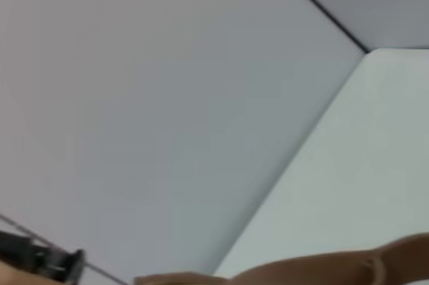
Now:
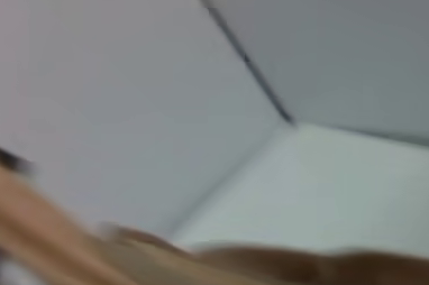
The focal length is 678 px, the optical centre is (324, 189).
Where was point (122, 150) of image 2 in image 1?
[204, 122]
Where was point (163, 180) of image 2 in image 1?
[251, 142]
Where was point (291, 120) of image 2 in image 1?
[369, 50]
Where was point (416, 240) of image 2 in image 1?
out of view
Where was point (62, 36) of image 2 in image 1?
[117, 20]
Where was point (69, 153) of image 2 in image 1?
[153, 136]
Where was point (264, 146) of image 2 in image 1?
[346, 83]
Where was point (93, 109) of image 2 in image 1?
[166, 87]
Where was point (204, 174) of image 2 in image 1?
[291, 126]
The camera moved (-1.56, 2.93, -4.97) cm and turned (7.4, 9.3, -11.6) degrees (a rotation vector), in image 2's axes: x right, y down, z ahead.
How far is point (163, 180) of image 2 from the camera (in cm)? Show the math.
Match in image 1: (251, 142)
Lens distortion: small
Corrected for the turn = (251, 142) rotated by (-7.4, -9.3, 11.6) degrees = (140, 204)
Shift in y = 204 − 180 = 24 px
Pixels from centre = 204 − 189 = 15 px
Depth = (focal length × move down − pixels from centre × move ahead) / shift = (678 × 2.93 − 15 × (-4.97)) / 24 = (1986.54 − (-74.55)) / 24 = 2061.09 / 24 = 85.9 cm
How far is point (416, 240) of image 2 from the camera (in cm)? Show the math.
Match in image 1: out of view, so can't triangulate
Depth ≈ 59.9 cm
